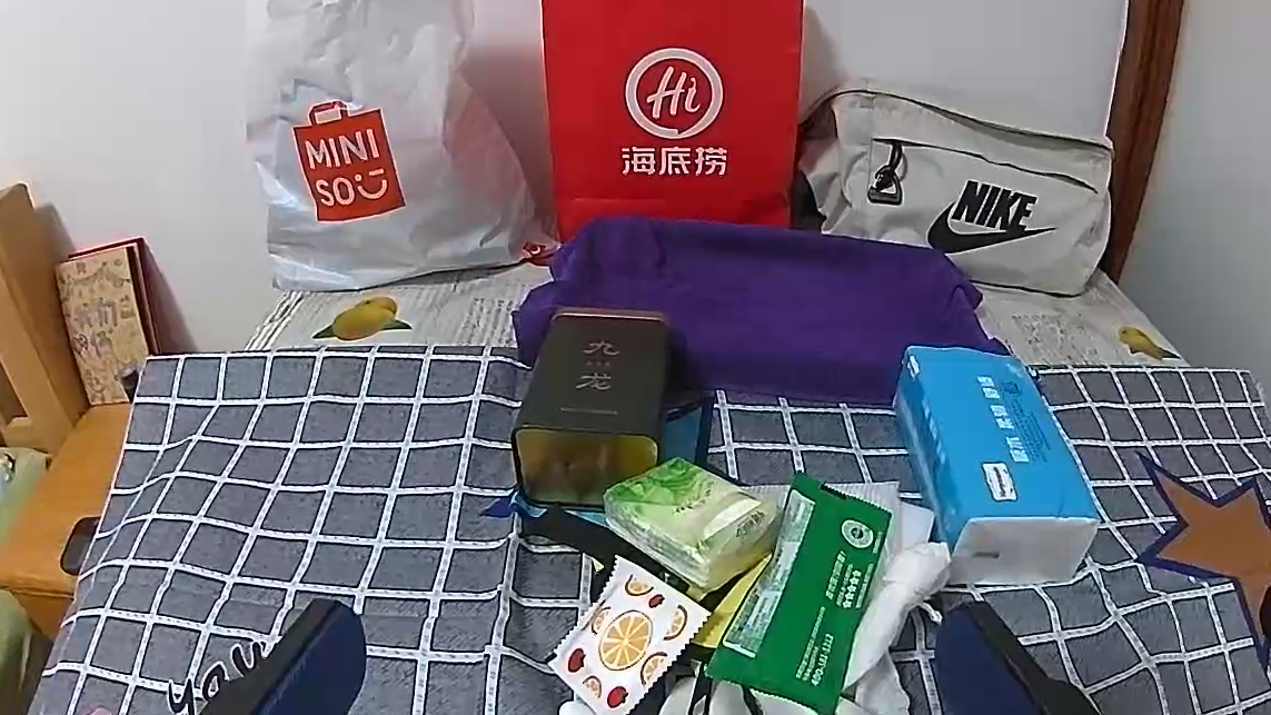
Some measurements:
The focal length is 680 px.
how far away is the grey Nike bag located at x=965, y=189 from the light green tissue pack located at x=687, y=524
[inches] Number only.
19
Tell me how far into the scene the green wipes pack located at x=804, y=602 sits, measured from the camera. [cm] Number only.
29
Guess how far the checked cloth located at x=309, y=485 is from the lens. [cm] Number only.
40
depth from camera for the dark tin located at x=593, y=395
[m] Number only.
0.37
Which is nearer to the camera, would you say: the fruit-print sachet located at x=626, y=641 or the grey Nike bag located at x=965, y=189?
fruit-print sachet
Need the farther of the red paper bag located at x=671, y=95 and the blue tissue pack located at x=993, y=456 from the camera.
red paper bag
